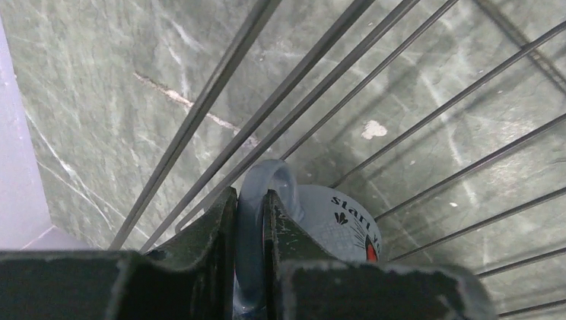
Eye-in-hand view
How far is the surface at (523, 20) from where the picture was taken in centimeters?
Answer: ~13.0 cm
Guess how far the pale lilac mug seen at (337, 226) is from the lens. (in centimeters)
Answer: ~15.1 cm
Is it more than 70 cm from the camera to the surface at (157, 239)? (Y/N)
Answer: N
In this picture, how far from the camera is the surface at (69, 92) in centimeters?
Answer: ~24.8 cm
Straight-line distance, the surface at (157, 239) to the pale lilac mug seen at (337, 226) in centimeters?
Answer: ~23.4 cm
